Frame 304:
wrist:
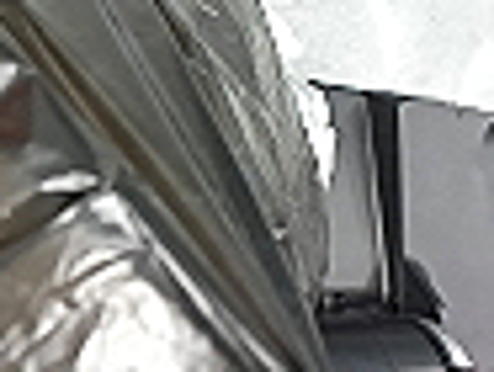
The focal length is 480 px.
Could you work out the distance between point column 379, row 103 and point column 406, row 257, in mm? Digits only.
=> 183
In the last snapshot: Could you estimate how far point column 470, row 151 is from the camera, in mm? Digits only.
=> 627
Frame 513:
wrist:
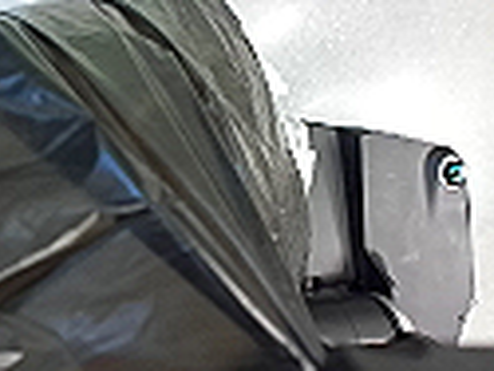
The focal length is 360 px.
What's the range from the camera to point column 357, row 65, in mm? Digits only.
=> 906
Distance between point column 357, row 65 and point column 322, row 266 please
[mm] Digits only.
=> 573
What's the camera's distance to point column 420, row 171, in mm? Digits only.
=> 604
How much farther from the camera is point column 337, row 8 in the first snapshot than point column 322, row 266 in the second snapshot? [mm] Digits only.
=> 361
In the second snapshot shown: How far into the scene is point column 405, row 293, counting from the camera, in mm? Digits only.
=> 562
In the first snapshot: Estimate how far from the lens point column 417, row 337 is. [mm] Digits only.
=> 466
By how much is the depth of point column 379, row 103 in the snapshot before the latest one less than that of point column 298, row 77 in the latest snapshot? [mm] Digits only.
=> 286
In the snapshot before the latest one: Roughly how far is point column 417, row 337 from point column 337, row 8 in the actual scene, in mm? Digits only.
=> 652
